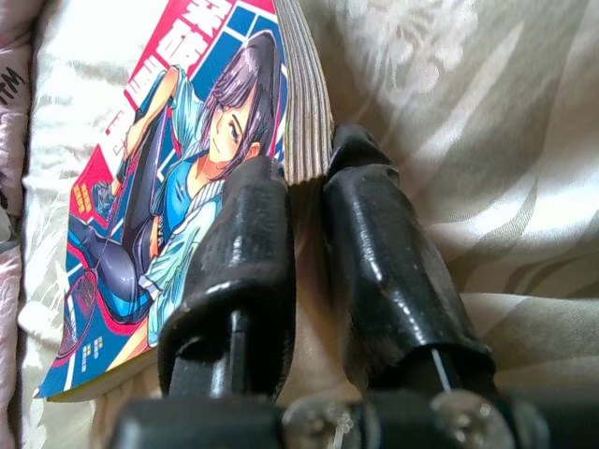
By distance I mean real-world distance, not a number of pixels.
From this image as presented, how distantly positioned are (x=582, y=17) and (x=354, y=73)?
2.21 inches

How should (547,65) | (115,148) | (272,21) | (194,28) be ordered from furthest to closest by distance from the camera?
(115,148)
(194,28)
(272,21)
(547,65)

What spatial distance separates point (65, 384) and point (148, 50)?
0.18 meters

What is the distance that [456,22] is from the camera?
0.10m

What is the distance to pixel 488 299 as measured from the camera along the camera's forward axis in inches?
3.62

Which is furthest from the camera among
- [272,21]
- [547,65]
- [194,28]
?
[194,28]

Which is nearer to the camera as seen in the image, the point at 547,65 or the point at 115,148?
the point at 547,65

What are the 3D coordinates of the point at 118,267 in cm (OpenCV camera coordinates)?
(-9.4, 2.5, 19.5)

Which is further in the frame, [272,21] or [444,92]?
[272,21]

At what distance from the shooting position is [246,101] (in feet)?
0.45

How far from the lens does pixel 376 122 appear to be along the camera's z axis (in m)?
0.11

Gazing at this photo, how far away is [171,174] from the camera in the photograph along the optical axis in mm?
171

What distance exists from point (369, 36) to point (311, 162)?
0.05 metres

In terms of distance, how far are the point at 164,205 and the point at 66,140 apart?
0.563ft

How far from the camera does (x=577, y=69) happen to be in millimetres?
82

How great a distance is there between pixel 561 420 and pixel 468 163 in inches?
2.35

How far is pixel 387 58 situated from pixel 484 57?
2.8 cm

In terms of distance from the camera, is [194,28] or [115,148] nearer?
[194,28]

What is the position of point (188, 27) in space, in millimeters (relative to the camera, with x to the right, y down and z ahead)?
(-53, -93, 180)

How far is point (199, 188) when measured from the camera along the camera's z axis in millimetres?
148

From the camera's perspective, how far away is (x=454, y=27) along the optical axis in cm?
10.0

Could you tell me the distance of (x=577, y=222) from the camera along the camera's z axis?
0.08 metres

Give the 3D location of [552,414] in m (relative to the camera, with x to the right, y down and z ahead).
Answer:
(0.036, 0.027, 0.052)
